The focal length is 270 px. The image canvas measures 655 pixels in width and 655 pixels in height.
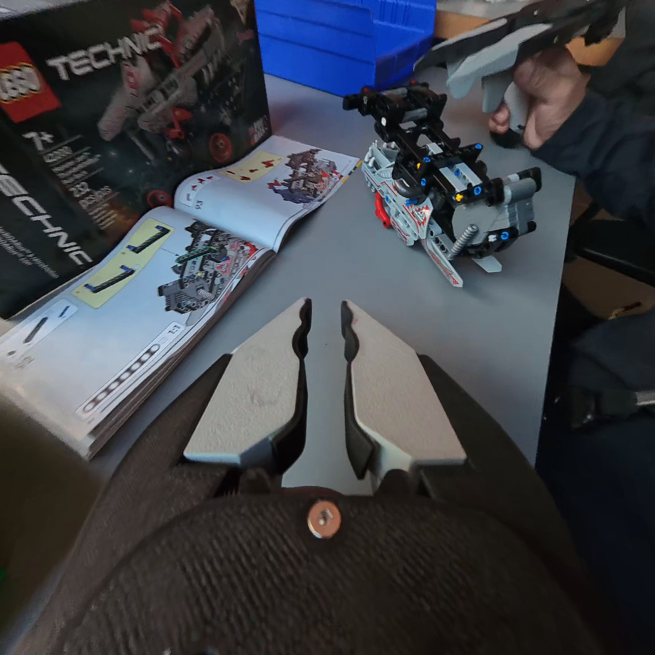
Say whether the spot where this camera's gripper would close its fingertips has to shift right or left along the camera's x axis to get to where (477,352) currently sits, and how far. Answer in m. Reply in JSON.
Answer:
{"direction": "right", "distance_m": 0.113}

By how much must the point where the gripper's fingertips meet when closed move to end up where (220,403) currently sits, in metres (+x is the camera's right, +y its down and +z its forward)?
(-0.030, 0.036, -0.076)

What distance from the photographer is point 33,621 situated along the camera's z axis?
0.419ft

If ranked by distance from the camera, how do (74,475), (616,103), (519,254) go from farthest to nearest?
(616,103)
(519,254)
(74,475)

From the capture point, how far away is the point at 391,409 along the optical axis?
7.6cm

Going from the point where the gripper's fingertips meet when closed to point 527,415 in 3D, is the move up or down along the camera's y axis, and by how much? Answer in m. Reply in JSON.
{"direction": "down", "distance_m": 0.074}

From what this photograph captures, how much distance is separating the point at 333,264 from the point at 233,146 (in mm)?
205

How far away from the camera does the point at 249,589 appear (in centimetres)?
4.2

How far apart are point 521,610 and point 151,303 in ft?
0.819

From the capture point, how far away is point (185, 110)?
0.254 meters

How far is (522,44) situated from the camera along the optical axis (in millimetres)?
257

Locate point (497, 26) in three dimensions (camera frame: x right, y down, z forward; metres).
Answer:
(0.185, -0.328, 0.299)

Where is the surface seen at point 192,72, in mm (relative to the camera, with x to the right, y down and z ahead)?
(-121, -228, 246)

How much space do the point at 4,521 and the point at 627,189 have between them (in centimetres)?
60.1

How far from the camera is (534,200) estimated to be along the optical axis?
310 mm

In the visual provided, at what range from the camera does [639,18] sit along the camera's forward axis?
717 mm

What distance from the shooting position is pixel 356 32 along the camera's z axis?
0.368 m

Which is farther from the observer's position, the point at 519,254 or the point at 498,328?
the point at 519,254

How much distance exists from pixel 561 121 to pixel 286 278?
36.3 centimetres

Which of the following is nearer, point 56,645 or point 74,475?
point 56,645

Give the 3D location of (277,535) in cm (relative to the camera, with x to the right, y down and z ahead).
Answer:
(-0.9, 3.6, 4.8)

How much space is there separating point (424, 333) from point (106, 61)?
11.80 inches

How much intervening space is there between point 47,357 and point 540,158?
0.549 m

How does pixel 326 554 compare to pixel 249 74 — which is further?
pixel 249 74

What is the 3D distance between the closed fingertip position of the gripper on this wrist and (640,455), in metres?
0.206

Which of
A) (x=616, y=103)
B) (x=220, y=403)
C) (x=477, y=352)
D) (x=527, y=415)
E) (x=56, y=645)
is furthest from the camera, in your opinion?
(x=616, y=103)

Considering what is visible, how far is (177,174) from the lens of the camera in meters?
0.274
